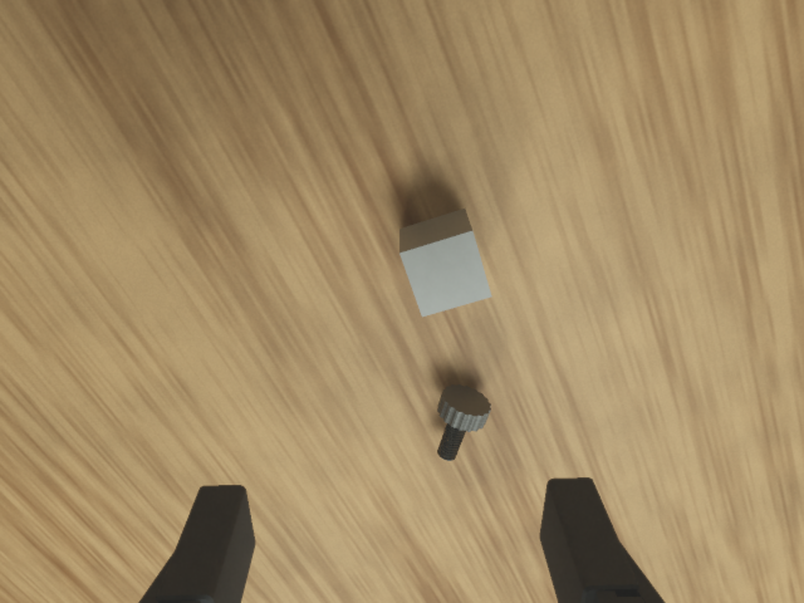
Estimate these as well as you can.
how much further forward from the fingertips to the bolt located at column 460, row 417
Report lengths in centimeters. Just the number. 7.2
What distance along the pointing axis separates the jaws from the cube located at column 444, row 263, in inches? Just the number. 2.7
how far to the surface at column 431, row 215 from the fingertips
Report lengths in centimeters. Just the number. 10.0
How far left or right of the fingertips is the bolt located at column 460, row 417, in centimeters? right: 2.4
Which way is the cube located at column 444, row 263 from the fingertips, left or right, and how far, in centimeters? right: 1.5
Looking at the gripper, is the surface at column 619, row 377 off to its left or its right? right
